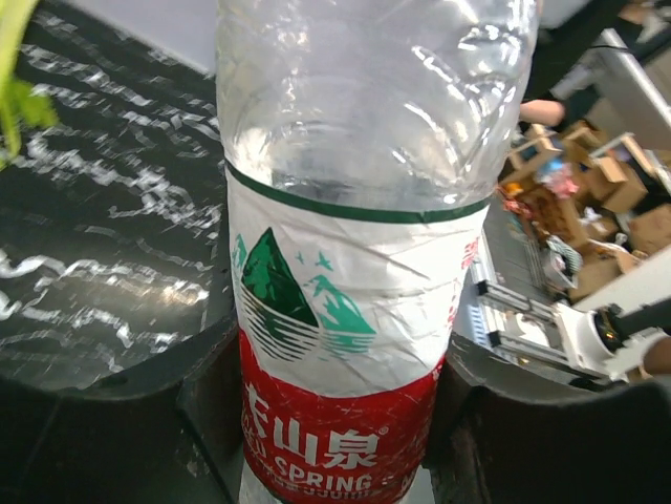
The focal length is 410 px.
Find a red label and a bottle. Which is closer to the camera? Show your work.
Red label: at (316, 448), depth ≈ 8.5 cm
Bottle: at (369, 112), depth ≈ 6.2 cm
Compare the depths: 6.2 < 8.5
Closer to the camera: bottle
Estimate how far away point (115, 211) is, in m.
0.460
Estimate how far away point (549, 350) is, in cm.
87.1
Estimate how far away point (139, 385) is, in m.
0.073
